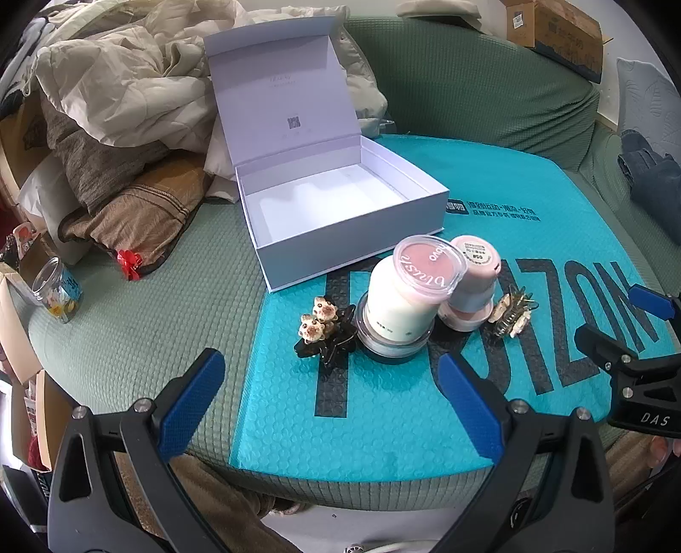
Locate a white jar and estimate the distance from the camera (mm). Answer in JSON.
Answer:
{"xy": [398, 306], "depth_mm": 160}

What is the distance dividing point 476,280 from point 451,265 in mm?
36

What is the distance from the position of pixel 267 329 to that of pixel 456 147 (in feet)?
1.80

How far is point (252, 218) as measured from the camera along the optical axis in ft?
1.15

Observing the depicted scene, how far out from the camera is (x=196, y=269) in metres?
0.30

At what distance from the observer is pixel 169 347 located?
0.741ft

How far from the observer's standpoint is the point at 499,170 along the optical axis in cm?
42.4

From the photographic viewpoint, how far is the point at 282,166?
1.279ft

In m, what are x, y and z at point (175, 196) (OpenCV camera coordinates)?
(-0.241, -0.118, 0.340)

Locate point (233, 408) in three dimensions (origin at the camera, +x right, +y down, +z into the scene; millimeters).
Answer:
(-82, 112, 185)

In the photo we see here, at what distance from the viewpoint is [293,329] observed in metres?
0.23

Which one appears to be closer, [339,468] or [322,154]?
[339,468]

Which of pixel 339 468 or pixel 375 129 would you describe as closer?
pixel 339 468

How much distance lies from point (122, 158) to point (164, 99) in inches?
4.43

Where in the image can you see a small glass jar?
[60, 289]

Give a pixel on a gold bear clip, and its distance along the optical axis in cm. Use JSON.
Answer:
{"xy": [511, 313], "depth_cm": 20.1}

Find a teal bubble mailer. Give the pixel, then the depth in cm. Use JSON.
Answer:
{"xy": [532, 238], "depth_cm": 29.4}

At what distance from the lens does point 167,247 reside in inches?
12.95

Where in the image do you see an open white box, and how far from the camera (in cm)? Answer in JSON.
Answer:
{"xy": [341, 200], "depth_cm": 36.0}

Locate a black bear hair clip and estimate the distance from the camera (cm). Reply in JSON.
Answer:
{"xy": [324, 326], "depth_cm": 19.2}

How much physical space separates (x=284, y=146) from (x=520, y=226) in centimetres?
38.2

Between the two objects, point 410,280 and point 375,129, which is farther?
point 375,129

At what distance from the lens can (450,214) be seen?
332mm
